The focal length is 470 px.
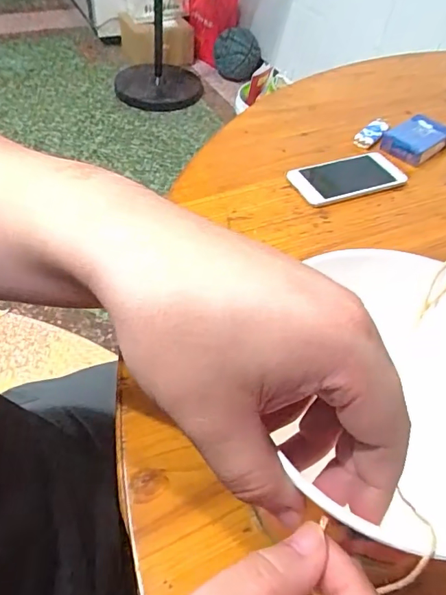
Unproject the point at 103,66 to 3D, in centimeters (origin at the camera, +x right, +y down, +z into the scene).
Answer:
(-61.9, -119.7, 244.0)

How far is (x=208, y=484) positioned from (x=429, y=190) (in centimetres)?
42.3

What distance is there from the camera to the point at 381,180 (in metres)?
0.542

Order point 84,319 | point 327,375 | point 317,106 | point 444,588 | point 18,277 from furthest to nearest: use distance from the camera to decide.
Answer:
1. point 84,319
2. point 317,106
3. point 444,588
4. point 18,277
5. point 327,375

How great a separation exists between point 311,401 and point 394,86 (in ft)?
2.148

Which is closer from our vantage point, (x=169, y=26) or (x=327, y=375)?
(x=327, y=375)

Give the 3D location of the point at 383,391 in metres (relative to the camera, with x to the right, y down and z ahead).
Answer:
(0.057, 0.033, 0.165)

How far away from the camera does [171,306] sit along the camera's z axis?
163 mm

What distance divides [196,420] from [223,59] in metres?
2.390

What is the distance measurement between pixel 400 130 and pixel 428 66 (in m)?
0.243

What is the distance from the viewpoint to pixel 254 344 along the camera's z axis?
160mm

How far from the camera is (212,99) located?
233.1 cm

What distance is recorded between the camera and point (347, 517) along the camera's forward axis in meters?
0.174

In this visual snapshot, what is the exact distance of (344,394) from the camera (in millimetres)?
162

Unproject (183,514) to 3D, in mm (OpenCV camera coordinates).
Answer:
(-25, 138, 298)

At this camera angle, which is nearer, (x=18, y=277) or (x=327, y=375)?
(x=327, y=375)

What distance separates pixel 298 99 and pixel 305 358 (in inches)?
23.41

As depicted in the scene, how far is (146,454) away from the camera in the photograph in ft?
1.058

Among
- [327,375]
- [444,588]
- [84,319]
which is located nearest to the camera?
[327,375]

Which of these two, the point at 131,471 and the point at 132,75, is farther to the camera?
the point at 132,75

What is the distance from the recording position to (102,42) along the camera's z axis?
255.3cm

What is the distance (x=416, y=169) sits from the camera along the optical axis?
0.574 meters

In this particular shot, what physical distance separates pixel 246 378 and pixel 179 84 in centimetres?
240.7
